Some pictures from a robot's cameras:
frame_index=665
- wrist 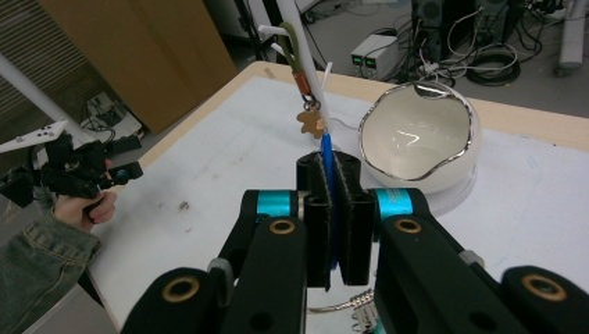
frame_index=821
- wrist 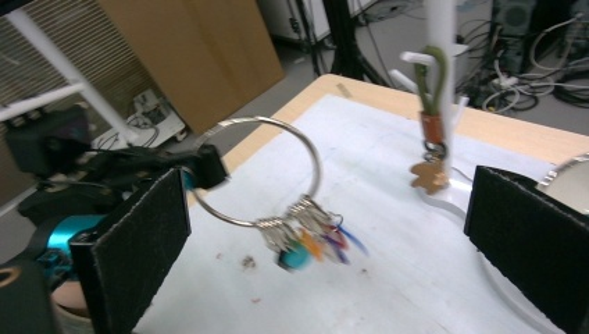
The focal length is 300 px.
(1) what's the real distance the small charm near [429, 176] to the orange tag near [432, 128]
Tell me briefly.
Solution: Straight line: 7.2 cm.
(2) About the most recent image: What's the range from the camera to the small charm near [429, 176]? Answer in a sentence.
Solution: That's 34.5 cm.
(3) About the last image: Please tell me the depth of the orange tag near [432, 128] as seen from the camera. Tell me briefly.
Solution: Looks like 29.6 cm.
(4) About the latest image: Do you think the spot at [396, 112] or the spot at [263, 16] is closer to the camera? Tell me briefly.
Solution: The spot at [396, 112].
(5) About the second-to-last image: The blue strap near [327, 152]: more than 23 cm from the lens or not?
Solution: no
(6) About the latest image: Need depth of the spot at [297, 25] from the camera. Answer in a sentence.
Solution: It's 202.8 cm away.
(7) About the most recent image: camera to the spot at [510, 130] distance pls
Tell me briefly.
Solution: About 43.2 cm from the camera.
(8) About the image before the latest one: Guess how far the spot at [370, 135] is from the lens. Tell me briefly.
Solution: Estimated at 38.5 cm.
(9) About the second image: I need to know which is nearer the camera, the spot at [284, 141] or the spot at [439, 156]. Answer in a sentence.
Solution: I'd say the spot at [439, 156].
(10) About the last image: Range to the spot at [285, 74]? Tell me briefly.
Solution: 213.3 cm from the camera.
